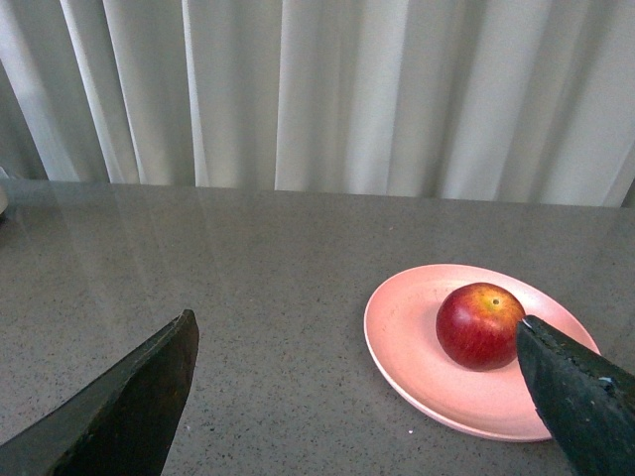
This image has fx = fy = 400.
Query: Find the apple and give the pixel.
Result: (x=478, y=323)
